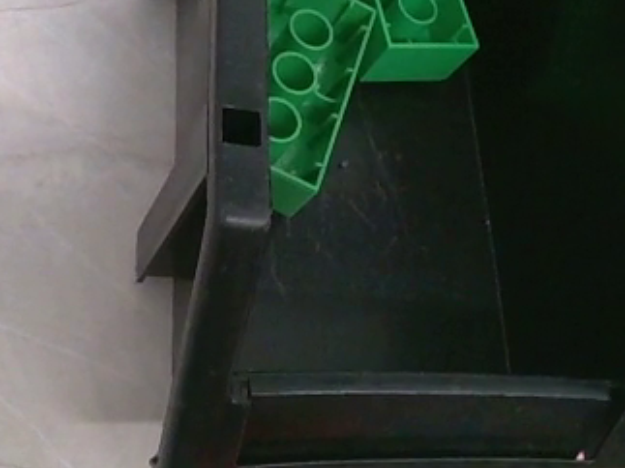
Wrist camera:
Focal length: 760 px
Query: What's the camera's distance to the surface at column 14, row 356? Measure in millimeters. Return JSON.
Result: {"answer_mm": 174}
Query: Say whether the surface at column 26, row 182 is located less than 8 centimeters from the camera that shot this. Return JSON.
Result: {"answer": false}
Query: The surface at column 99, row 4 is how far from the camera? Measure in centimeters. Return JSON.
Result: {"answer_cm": 21.6}
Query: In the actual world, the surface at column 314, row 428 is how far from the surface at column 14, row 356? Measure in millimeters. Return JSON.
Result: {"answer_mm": 74}
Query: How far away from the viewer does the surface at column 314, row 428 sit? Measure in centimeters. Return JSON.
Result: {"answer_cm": 15.8}
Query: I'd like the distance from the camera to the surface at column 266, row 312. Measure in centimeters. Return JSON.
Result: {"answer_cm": 20.2}
